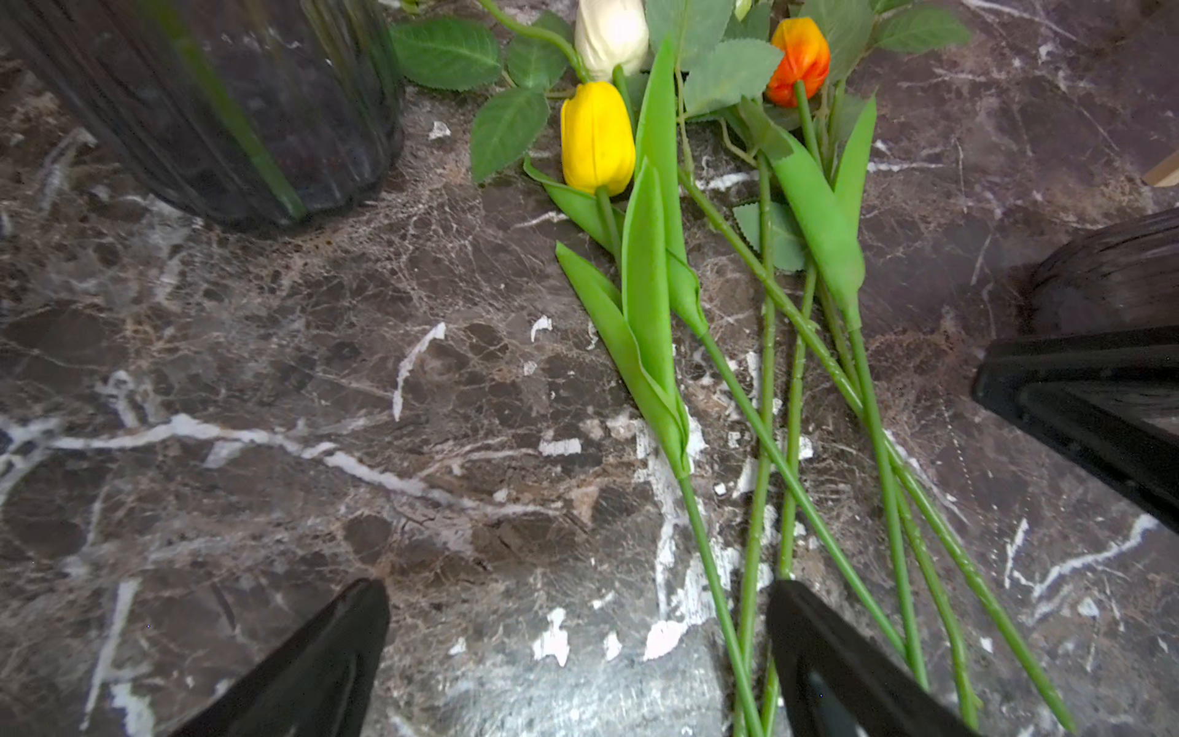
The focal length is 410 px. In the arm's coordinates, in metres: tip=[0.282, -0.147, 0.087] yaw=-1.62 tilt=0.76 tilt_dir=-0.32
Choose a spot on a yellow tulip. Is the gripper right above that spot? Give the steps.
Yellow tulip: at (595, 121)
Where the gripper would land: (529, 551)
Gap right in the image ≈ 0.019 m
Gap up in the image ≈ 0.165 m
Image right, in the arm's axes = (cos(yaw), sin(yaw)) = (cos(-1.62), sin(-1.62)) = (-0.049, -0.999)
Image up, in the arm's axes = (-sin(yaw), cos(yaw)) = (0.999, -0.049)
Move = gap right · image right + gap up · image up = 0.019 · (-0.049, -0.999) + 0.165 · (0.999, -0.049) = (0.164, -0.027) m
New position = tip + move = (0.282, -0.147) + (0.164, -0.027) = (0.446, -0.174) m
Distance to move = √(0.164² + (-0.027)²) = 0.166 m
Lined up (within 0.02 m)? 0.166 ≥ 0.02, so no
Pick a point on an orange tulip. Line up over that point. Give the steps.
Orange tulip: at (800, 39)
Where the gripper would land: (529, 551)
Gap right in the image ≈ 0.126 m
Gap up in the image ≈ 0.229 m
Image right, in the arm's axes = (cos(yaw), sin(yaw)) = (cos(-1.62), sin(-1.62)) = (-0.049, -0.999)
Image up, in the arm's axes = (-sin(yaw), cos(yaw)) = (0.999, -0.049)
Move = gap right · image right + gap up · image up = 0.126 · (-0.049, -0.999) + 0.229 · (0.999, -0.049) = (0.223, -0.137) m
New position = tip + move = (0.282, -0.147) + (0.223, -0.137) = (0.505, -0.284) m
Distance to move = √(0.223² + (-0.137)²) = 0.262 m
Lined up already (within 0.02 m)? 0.262 ≥ 0.02, so no
